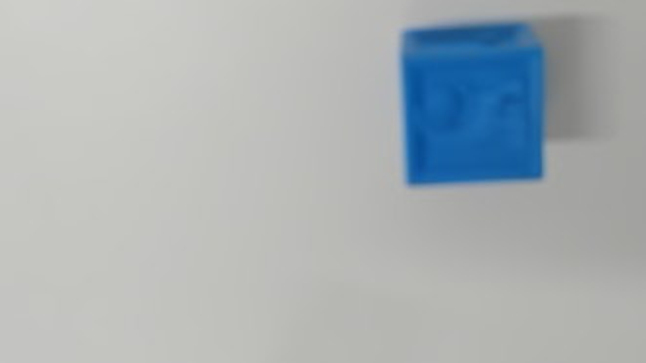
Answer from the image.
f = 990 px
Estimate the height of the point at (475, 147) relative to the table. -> Its height is 5.1 centimeters.
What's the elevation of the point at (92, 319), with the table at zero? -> Its height is 0.0 centimeters.
